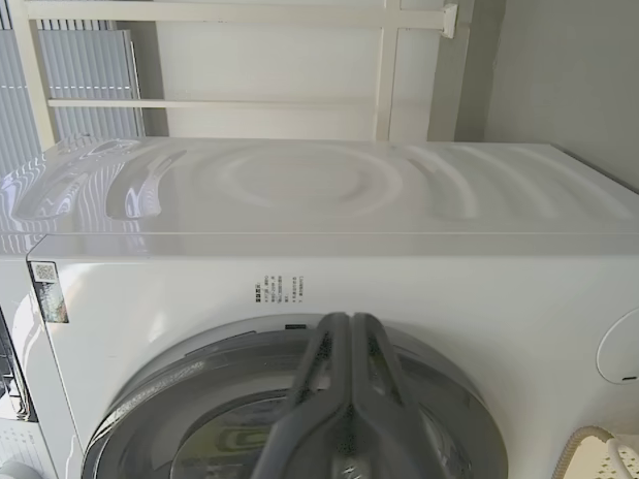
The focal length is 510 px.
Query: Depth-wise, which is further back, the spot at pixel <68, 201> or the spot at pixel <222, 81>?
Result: The spot at pixel <222, 81>
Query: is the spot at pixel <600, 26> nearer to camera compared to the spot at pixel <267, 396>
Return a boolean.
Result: False
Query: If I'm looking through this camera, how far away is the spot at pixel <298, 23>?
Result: ~42.6 in
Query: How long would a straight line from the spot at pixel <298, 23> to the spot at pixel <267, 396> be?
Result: ~33.4 in
